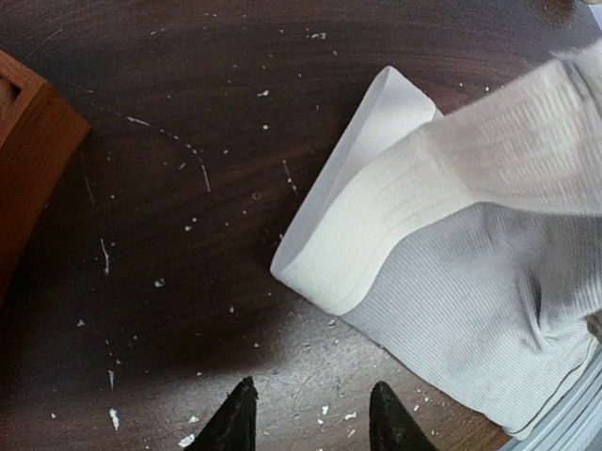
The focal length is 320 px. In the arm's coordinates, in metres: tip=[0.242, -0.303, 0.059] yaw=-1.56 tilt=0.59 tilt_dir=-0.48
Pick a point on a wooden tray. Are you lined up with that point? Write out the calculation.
Wooden tray: at (42, 131)
Spot straight below the gripper: (282, 354)
Gap right in the image ≈ -0.100 m
Gap up in the image ≈ 0.091 m
Image right, in the arm's axes = (cos(yaw), sin(yaw)) = (cos(-1.56), sin(-1.56)) = (0.011, -1.000)
Image up, in the arm's axes = (-sin(yaw), cos(yaw)) = (1.000, 0.011)
Move = gap right × image right + gap up × image up = -0.100 × (0.011, -1.000) + 0.091 × (1.000, 0.011) = (0.090, 0.101) m
Goal = tip + move = (0.242, -0.303) + (0.090, 0.101) = (0.332, -0.202) m
Length of the move = √(0.090² + 0.101²) = 0.135 m
Lined up (within 0.02 m)? 0.135 ≥ 0.02, so no
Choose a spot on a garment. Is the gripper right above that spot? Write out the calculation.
Garment: at (444, 232)
Spot straight below the gripper: (282, 354)
Gap right in the image ≈ 0.083 m
Gap up in the image ≈ 0.058 m
Image right, in the arm's axes = (cos(yaw), sin(yaw)) = (cos(-1.56), sin(-1.56)) = (0.011, -1.000)
Image up, in the arm's axes = (-sin(yaw), cos(yaw)) = (1.000, 0.011)
Move = gap right × image right + gap up × image up = 0.083 × (0.011, -1.000) + 0.058 × (1.000, 0.011) = (0.059, -0.082) m
Goal = tip + move = (0.242, -0.303) + (0.059, -0.082) = (0.301, -0.385) m
Length of the move = √(0.059² + (-0.082)²) = 0.101 m
Lined up (within 0.02 m)? 0.101 ≥ 0.02, so no
